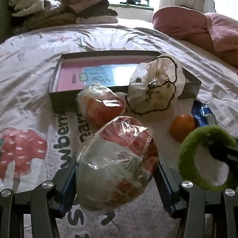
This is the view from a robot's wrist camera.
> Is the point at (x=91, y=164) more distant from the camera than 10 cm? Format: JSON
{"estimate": false}
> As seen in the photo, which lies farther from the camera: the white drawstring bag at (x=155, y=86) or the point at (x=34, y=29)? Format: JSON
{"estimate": "point at (x=34, y=29)"}
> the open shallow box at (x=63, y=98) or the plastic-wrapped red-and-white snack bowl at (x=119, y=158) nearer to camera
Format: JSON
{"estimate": "plastic-wrapped red-and-white snack bowl"}
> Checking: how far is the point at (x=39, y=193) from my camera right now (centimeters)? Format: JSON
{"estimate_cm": 6.5}
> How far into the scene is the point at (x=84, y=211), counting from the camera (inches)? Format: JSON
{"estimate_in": 5.0}
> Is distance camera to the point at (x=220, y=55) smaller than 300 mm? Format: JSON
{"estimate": false}
